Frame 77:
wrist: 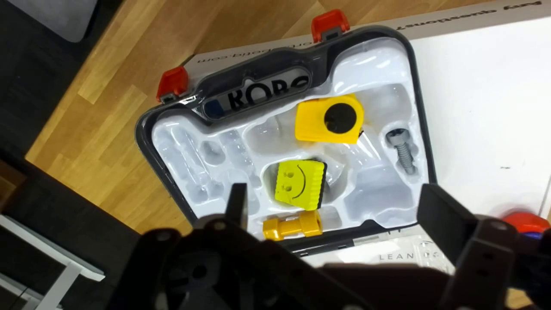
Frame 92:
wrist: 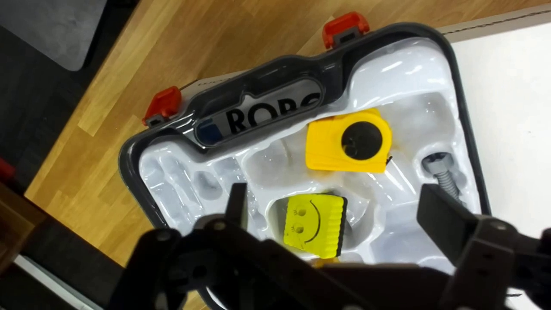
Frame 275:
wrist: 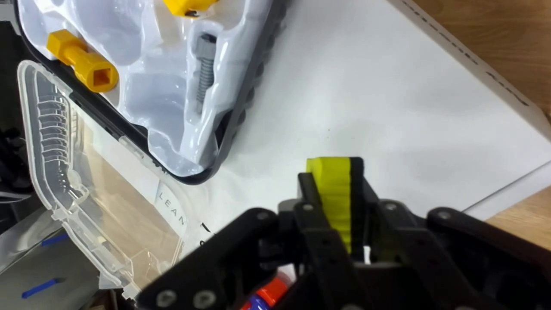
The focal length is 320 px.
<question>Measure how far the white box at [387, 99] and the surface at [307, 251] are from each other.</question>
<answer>12.7 cm</answer>
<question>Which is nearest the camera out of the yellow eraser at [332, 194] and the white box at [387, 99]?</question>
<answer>The yellow eraser</answer>
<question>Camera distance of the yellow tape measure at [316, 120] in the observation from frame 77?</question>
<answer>29.7 cm</answer>
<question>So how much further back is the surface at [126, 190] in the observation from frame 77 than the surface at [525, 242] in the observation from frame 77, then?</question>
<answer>45.3 cm</answer>
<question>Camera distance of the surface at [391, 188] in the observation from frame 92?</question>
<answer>27.2 cm</answer>
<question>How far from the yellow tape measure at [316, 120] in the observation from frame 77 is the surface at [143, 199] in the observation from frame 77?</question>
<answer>40.9 cm</answer>
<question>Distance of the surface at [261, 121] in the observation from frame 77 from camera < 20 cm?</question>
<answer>No</answer>
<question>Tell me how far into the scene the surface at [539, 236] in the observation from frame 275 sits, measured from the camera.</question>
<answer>26.2 cm</answer>
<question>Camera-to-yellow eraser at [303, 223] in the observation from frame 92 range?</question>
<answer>26.2 cm</answer>
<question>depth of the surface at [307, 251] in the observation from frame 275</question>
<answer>9.4 cm</answer>
